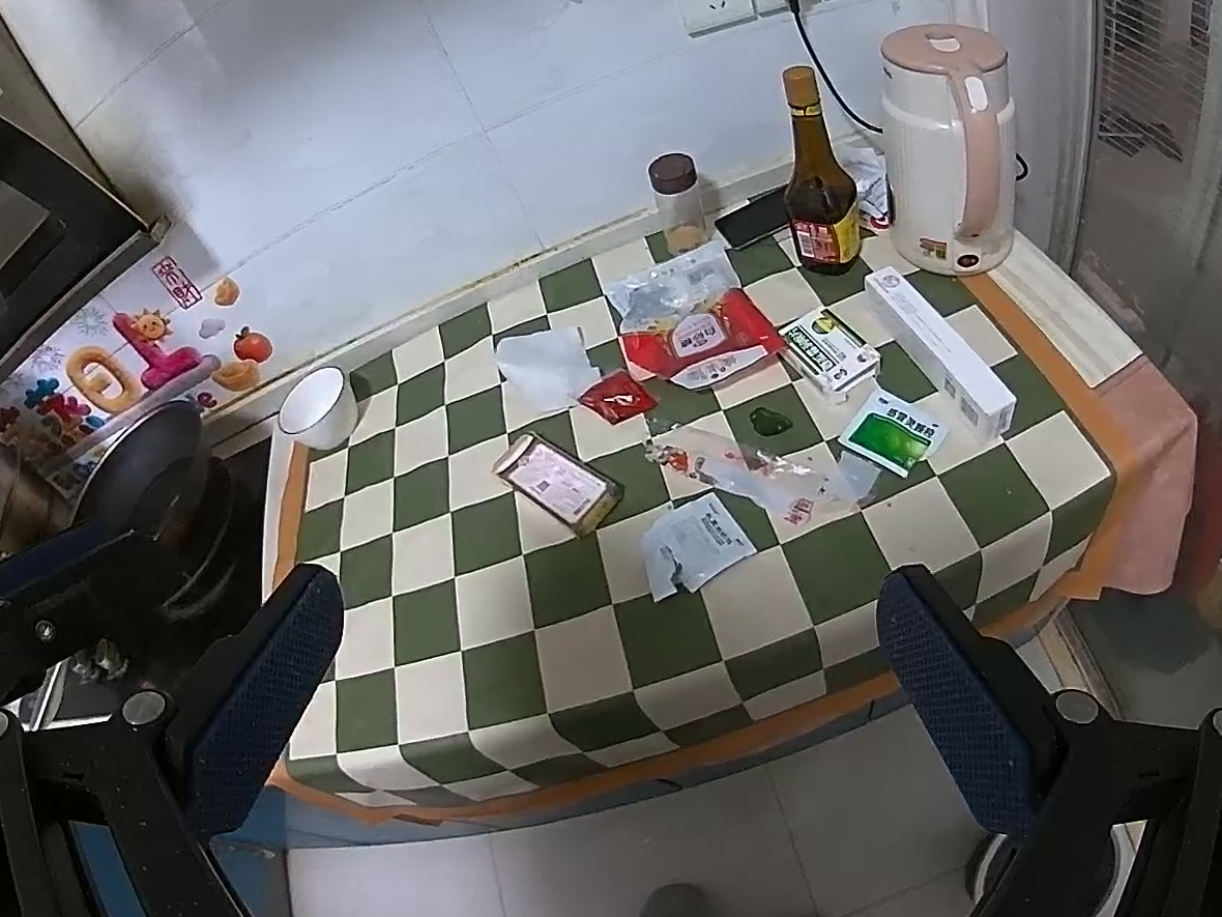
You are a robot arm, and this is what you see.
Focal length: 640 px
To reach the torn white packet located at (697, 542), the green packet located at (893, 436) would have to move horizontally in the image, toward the left.
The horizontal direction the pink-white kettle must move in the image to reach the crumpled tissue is left.
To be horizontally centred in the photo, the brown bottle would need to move left.
